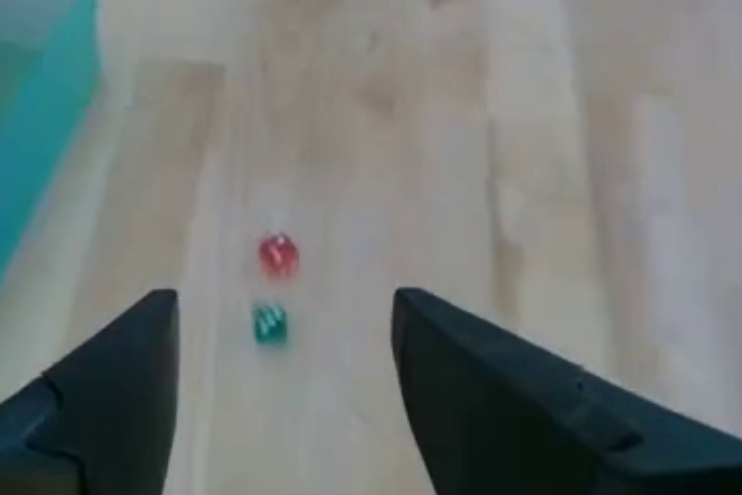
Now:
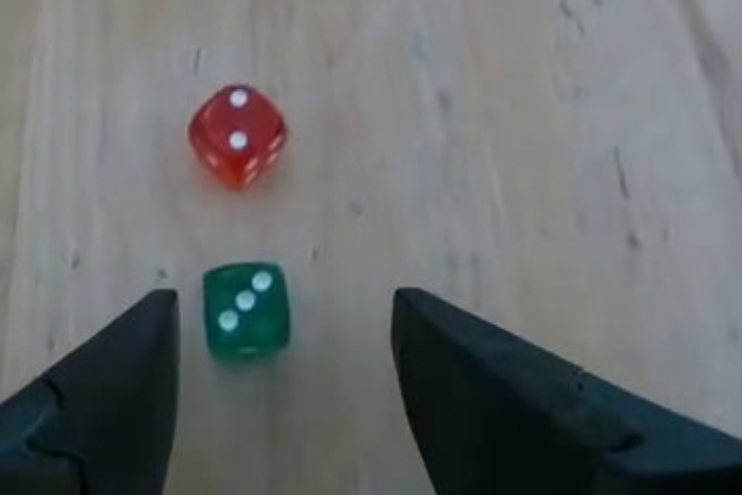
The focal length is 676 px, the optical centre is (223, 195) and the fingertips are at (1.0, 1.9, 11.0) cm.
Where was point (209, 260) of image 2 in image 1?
[258, 306]
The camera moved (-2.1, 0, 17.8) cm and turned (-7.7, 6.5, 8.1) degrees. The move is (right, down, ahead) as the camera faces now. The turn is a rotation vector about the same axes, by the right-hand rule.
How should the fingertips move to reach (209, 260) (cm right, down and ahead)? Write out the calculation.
In image 1: (258, 306)
Lens distortion: too large to triangulate
Depth ≈ 11.6 cm
Right of the camera = (x - centre x) · depth / focal length = (209 - 223) · 11.6 / 676 = -0.2 cm
Down from the camera = (y - centre y) · depth / focal length = (260 - 195) · 11.6 / 676 = 1.1 cm
Offset = (right, down, depth) - fingertips = (-0.2, 1.1, 11.6) - (1.0, 1.9, 11.0) = (-1.2, -0.8, 0.6) cm
Would the fingertips close on that exact spot? maybe
